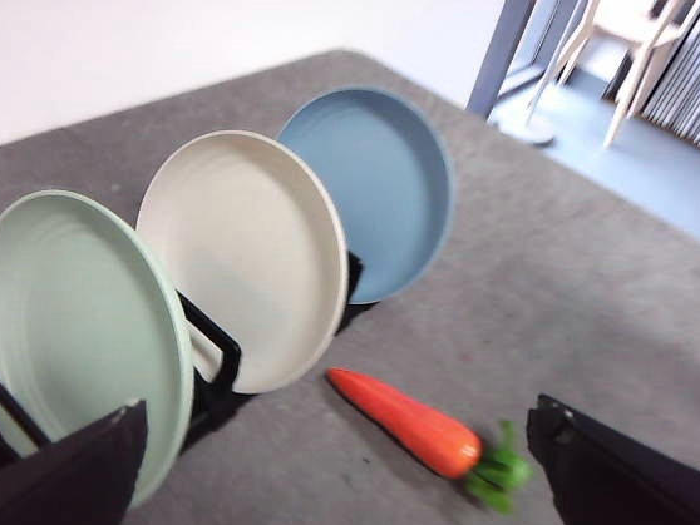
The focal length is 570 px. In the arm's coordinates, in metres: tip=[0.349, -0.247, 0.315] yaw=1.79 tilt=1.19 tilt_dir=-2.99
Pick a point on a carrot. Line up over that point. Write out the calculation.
Carrot: at (408, 425)
Going straight down, the gripper lands: below the picture
Error right in the picture ≈ 0.098 m
Error up in the picture ≈ 0.188 m
Picture right, in the arm's axes = (cos(yaw), sin(yaw)) = (cos(1.79), sin(1.79)) = (-0.217, 0.976)
Picture up, in the arm's axes = (-sin(yaw), cos(yaw)) = (-0.976, -0.217)
Move = error right * picture right + error up * picture up = 0.098 * (-0.217, 0.976) + 0.188 * (-0.976, -0.217) = (-0.205, 0.055) m
Target = tip + move = (0.349, -0.247) + (-0.205, 0.055) = (0.144, -0.192) m
Distance to move = sqrt((-0.205)^2 + 0.055^2) = 0.212 m
Lined up to begin with (within 0.02 m)? 0.212 >= 0.02, so no
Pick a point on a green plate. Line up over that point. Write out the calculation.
Green plate: at (63, 315)
Going straight down, the gripper lands: below the picture
Error right in the picture ≈ -0.161 m
Error up in the picture ≈ 0.204 m
Picture right, in the arm's axes = (cos(yaw), sin(yaw)) = (cos(1.79), sin(1.79)) = (-0.217, 0.976)
Picture up, in the arm's axes = (-sin(yaw), cos(yaw)) = (-0.976, -0.217)
Move = error right * picture right + error up * picture up = -0.161 * (-0.217, 0.976) + 0.204 * (-0.976, -0.217) = (-0.164, -0.201) m
Target = tip + move = (0.349, -0.247) + (-0.164, -0.201) = (0.185, -0.448) m
Distance to move = sqrt((-0.164)^2 + (-0.201)^2) = 0.259 m
Lined up to begin with (within 0.02 m)? 0.259 >= 0.02, so no
